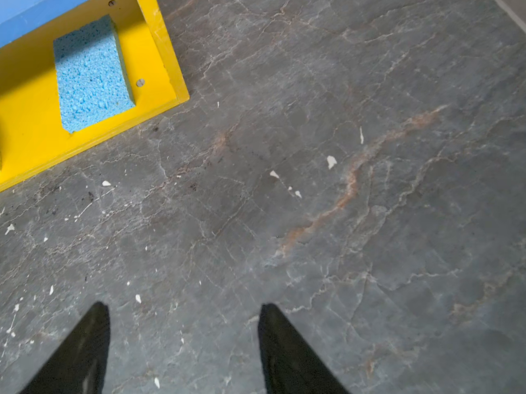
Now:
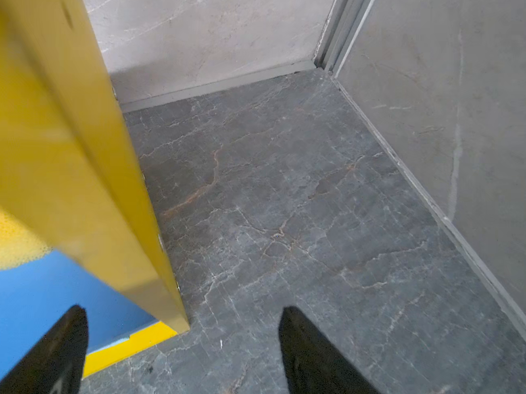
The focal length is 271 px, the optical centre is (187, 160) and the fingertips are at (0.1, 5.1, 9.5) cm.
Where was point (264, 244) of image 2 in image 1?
[263, 24]
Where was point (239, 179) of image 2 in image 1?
out of view
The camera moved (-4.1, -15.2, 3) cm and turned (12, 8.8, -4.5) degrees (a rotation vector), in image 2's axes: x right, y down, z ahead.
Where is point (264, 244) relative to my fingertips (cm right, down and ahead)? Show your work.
In image 1: (263, 24)
Lens distortion: small, but non-square pixels can throw off triangulation
Depth ≈ 29.2 cm
Right of the camera ≈ 8.3 cm
Down from the camera ≈ 8.5 cm
Offset = (right, down, depth) - fingertips = (8.3, 8.5, 29.2) - (0.1, 5.1, 9.5) = (8.2, 3.4, 19.7) cm
If I closed now, would that point be between the fingertips? no
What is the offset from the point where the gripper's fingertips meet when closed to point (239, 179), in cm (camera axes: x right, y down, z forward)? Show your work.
In image 1: out of view, so can't triangulate
Depth ≈ 33.3 cm
Right of the camera = (x - centre x) × depth / focal length = (239 - 187) × 33.3 / 271 = 6.4 cm
Down from the camera = (y - centre y) × depth / focal length = (179 - 160) × 33.3 / 271 = 2.3 cm
Offset = (right, down, depth) - fingertips = (6.4, 2.3, 33.3) - (0.1, 5.1, 9.5) = (6.3, -2.8, 23.8) cm
If I closed now, would that point be between the fingertips? no
